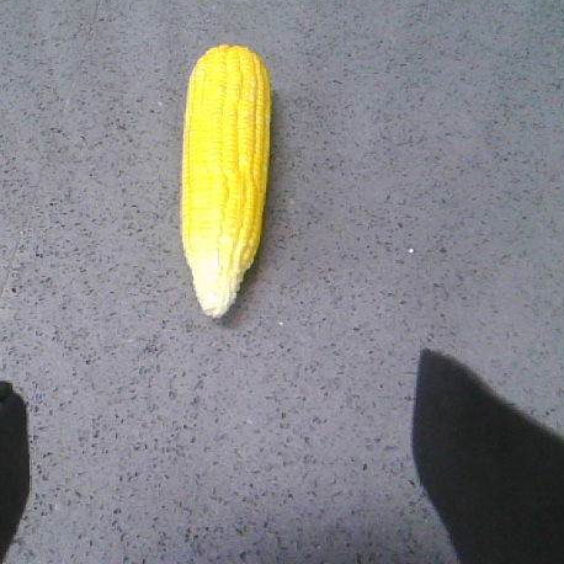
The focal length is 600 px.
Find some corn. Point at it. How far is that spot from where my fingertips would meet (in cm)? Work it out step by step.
Where the fingertips would meet: pixel (228, 420), depth ≈ 11.7 cm
Corn: pixel (229, 99), depth ≈ 34.6 cm
Forward = object depth − fingertip depth = 34.6 − 11.7 = 22.9 cm
Right of the fingertips ≈ 0.7 cm
Down from the fingertips ≈ -12.0 cm
Straight-line distance = √(forward² + right² + down²) = √(22.9² + 0.7² + (-12.0)²) = 25.9 cm
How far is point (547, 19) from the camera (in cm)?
46.5
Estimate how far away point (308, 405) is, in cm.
28.7
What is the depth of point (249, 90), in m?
0.352
